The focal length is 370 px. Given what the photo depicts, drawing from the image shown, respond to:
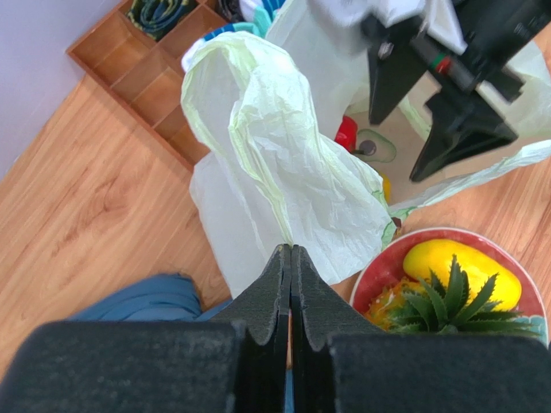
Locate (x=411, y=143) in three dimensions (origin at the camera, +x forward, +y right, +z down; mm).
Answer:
(479, 178, -83)

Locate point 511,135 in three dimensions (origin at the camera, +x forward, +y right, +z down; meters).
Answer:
(0.246, 0.161, -0.049)

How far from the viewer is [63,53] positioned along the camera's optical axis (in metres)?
0.507

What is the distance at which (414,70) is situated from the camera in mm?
279

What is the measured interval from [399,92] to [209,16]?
1.071 ft

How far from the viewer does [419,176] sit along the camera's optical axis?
286 mm

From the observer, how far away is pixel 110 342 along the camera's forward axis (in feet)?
0.109

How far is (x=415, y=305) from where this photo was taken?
1.003 feet

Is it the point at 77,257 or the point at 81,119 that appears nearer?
the point at 77,257

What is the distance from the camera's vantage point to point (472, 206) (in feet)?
1.489

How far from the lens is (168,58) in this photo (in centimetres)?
51.4

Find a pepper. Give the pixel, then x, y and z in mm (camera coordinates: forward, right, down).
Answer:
(345,133), at (453, 86, -89)

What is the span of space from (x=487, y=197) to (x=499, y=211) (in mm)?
23

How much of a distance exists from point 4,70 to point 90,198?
6.94 inches

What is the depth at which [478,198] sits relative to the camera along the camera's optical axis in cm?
45.5

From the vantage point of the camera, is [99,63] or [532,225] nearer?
[532,225]

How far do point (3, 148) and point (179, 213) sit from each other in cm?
25.1

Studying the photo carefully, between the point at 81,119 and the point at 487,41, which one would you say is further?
the point at 81,119
